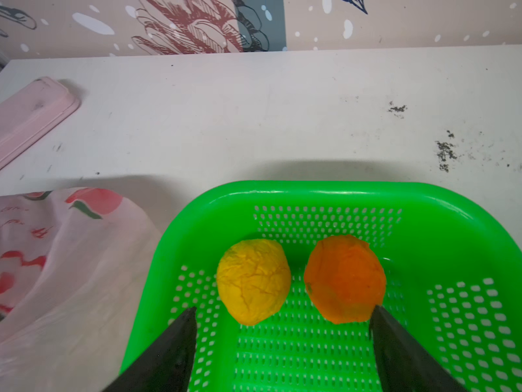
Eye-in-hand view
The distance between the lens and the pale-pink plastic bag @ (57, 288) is 14.7 centimetres.
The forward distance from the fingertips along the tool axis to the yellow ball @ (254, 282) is 7.0 centimetres.
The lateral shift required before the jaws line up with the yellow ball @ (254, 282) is 2.4 centimetres left.
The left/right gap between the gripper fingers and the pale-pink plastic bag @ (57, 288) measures 15.1 centimetres left.
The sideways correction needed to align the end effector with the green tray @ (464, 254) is 14.5 centimetres right.
